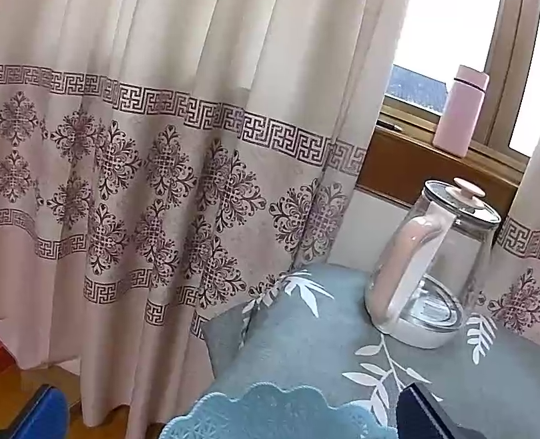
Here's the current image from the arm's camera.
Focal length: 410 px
Question: Quick one: depth of the spot at x=352, y=119?
Answer: 673 mm

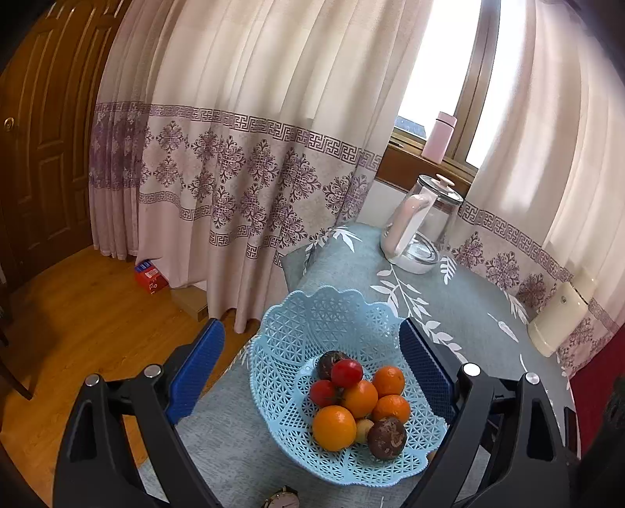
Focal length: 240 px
Question: Quick one: depth of the spot at x=461, y=310?
Answer: 418 mm

